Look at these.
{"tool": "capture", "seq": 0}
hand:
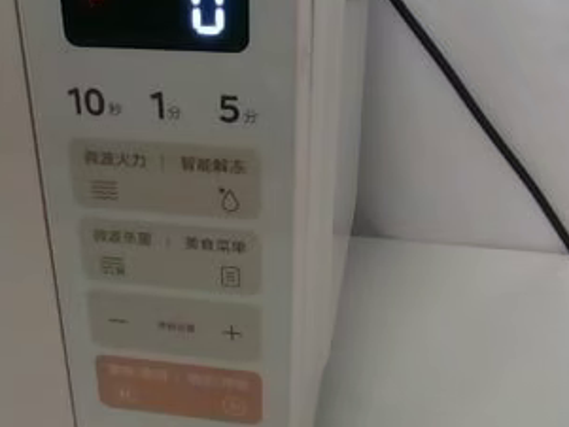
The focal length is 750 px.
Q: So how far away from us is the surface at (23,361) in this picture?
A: 0.262 meters
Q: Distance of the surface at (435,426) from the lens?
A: 0.375 meters
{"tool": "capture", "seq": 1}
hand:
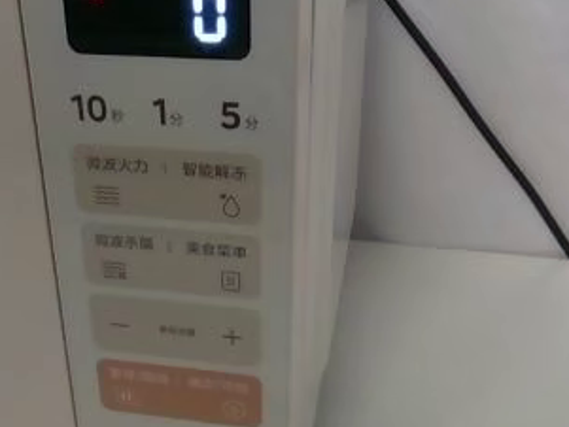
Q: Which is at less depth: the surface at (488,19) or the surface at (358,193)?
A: the surface at (488,19)
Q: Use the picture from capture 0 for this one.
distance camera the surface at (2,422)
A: 0.277 meters
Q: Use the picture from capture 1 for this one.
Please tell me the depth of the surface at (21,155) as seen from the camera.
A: 0.227 meters
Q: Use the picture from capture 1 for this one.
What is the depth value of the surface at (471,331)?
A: 0.453 meters
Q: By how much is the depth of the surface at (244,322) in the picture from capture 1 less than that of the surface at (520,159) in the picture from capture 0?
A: 0.270 meters
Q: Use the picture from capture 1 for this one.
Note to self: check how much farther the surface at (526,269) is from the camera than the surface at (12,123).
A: 0.301 meters
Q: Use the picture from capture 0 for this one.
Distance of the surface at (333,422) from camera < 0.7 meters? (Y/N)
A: Y
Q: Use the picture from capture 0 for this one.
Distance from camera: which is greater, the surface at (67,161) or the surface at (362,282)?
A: the surface at (362,282)
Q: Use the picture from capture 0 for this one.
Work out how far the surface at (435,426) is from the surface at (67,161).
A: 0.241 meters
